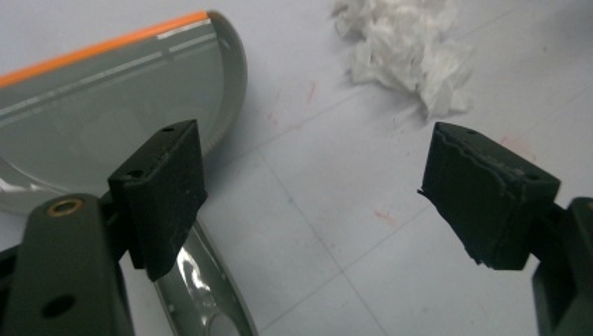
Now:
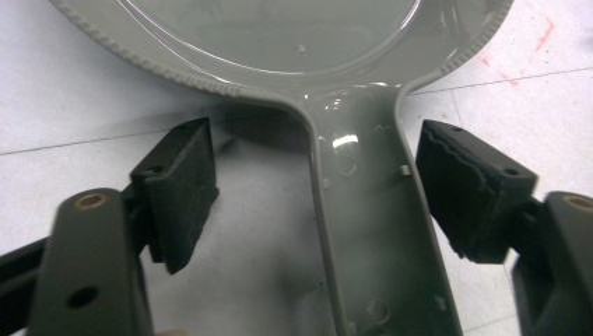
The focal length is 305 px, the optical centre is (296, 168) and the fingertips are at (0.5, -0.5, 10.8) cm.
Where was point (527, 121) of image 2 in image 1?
[314, 147]
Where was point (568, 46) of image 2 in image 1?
[328, 92]
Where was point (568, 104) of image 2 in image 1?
[339, 126]
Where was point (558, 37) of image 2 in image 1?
[320, 89]
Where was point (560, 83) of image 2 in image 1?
[329, 115]
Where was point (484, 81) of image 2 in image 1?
[277, 134]
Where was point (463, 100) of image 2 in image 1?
[267, 151]
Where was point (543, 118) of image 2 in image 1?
[324, 141]
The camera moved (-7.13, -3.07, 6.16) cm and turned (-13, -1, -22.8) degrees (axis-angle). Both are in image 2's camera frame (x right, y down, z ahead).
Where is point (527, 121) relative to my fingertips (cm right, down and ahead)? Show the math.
In image 1: (314, 147)
Lens distortion: small
With the camera's turn undone = (314, 147) rotated by (13, 1, 22.8) degrees = (341, 87)
Disparity in x = 341 - 527 = -186 px
Pixels from centre = 341 - 296 = 45 px
Depth = (focal length · move right - pixels from centre · move ahead) / disparity = (305 · (-7.13) - 45 · 6.16) / (-186) = (-2174.65 - 277.2) / (-186) = -2451.85 / (-186) = 13.2 cm
Right of the camera = (x - centre x) · depth / focal length = (527 - 296) · 13.2 / 305 = 10.0 cm
Down from the camera = (y - centre y) · depth / focal length = (121 - 168) · 13.2 / 305 = -2.0 cm
Offset = (right, down, depth) - fingertips = (10.0, -2.0, 13.2) - (0.5, -0.5, 10.8) = (9.5, -1.5, 2.4) cm
Between the fingers? no
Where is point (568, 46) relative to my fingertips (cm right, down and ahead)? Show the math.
In image 1: (328, 92)
Lens distortion: small
With the camera's turn undone = (328, 92) rotated by (13, 1, 22.8) degrees = (380, 36)
Disparity in x = 380 - 568 = -188 px
Pixels from centre = 380 - 296 = 84 px
Depth = (focal length · move right - pixels from centre · move ahead) / disparity = (305 · (-7.13) - 84 · 6.16) / (-188) = (-2174.65 - 517.44) / (-188) = -2692.09 / (-188) = 14.3 cm
Right of the camera = (x - centre x) · depth / focal length = (568 - 296) · 14.3 / 305 = 12.8 cm
Down from the camera = (y - centre y) · depth / focal length = (46 - 168) · 14.3 / 305 = -5.7 cm
Offset = (right, down, depth) - fingertips = (12.8, -5.7, 14.3) - (0.5, -0.5, 10.8) = (12.3, -5.2, 3.5) cm
Between the fingers? no
